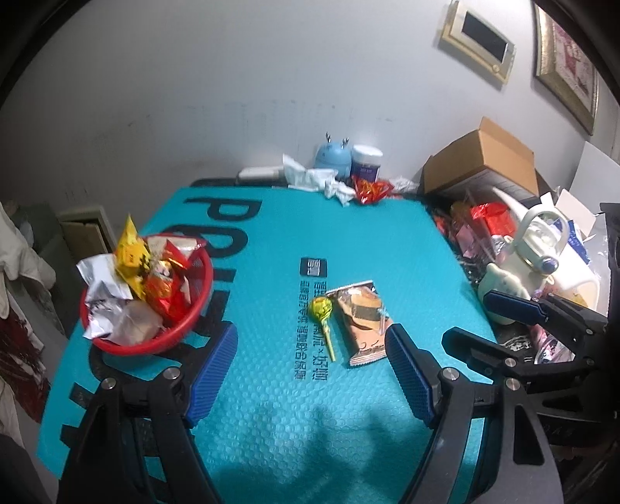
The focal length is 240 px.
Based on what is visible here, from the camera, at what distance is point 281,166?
55.7cm

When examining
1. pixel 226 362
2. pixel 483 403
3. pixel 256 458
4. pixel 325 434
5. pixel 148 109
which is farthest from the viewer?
pixel 148 109

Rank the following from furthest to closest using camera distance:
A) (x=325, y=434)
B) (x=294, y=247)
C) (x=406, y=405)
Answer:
(x=294, y=247), (x=406, y=405), (x=325, y=434)

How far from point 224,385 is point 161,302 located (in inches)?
4.03

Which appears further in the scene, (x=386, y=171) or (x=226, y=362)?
(x=386, y=171)

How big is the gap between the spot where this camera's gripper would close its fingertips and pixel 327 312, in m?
0.140

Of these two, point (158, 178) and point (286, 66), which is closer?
point (286, 66)

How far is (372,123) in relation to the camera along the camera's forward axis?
48.8 centimetres

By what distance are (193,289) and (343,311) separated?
17.3 centimetres

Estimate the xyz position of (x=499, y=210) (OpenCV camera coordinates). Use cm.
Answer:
(41.0, -11.3, 38.2)

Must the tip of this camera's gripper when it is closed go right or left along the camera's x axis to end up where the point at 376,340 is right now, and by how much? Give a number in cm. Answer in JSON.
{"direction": "right", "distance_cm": 7.1}

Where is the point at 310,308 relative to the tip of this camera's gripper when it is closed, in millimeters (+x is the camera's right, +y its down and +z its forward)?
(2, 18, 140)

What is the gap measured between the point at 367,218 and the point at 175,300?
0.366 meters

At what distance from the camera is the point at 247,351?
23.7 centimetres

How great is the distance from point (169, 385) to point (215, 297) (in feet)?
0.758

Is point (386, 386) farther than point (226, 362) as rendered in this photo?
Yes

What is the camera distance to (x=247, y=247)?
36.0 centimetres

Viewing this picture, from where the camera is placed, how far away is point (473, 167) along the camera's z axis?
1.186ft

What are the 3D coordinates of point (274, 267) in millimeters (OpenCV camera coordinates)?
(-48, 7, 334)

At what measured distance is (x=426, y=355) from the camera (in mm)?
83

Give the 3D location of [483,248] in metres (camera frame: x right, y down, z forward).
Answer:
(0.326, -0.026, 0.357)

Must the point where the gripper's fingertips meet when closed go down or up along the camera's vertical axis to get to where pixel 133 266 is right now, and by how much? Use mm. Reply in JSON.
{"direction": "up", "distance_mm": 31}

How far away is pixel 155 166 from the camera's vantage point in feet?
1.762

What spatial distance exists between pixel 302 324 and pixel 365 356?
8.2 centimetres

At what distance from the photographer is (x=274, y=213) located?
0.434 m

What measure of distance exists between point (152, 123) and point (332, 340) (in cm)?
66.8

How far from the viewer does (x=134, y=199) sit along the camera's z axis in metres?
0.600
